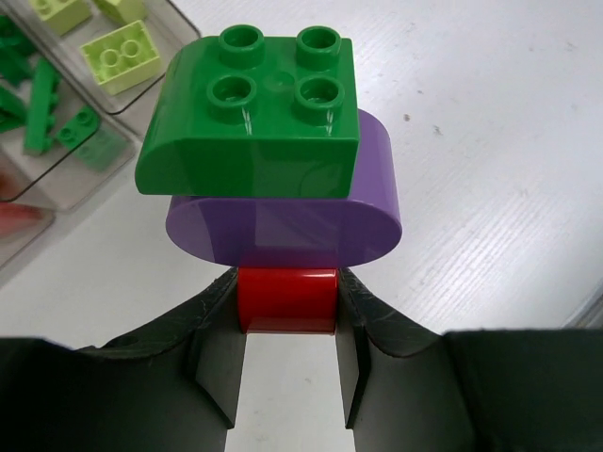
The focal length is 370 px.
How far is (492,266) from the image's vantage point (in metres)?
0.293

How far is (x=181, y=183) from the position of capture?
0.079 m

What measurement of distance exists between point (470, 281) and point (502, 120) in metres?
0.135

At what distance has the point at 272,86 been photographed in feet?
0.241

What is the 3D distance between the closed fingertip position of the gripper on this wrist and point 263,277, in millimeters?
33

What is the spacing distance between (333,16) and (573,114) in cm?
21.5

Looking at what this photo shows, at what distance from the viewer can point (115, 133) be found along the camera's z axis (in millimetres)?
240

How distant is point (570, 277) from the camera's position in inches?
11.67

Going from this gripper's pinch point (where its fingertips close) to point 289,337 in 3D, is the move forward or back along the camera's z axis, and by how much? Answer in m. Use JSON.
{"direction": "forward", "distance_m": 0.131}

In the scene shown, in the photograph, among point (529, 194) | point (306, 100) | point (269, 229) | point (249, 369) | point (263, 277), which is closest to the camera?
point (306, 100)

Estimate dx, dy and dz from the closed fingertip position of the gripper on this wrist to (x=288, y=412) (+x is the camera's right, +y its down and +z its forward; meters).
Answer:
(-0.006, 0.121, 0.128)

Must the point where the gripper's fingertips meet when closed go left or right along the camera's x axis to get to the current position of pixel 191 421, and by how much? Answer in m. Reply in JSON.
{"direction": "left", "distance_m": 0.017}

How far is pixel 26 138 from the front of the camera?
24.9 centimetres

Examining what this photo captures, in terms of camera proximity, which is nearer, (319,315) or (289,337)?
(319,315)

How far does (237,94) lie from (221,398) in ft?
0.250

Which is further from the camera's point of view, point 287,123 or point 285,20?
point 285,20

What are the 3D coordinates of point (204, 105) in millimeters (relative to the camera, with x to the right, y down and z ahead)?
(-19, -24, 71)

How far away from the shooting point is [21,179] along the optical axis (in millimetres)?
266

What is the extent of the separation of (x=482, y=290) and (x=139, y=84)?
1.028 ft

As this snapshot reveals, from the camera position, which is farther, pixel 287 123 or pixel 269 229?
pixel 269 229

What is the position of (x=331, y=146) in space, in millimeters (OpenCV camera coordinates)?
(5, -16, 69)

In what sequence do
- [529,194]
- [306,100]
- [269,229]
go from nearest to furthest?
[306,100]
[269,229]
[529,194]

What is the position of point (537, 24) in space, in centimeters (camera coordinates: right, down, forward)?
(19.6, -17.4, 30.6)

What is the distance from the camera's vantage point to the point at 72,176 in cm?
24.6

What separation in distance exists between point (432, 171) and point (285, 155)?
0.818ft

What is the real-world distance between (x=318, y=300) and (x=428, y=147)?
0.219m

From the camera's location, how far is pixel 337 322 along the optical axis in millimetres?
118
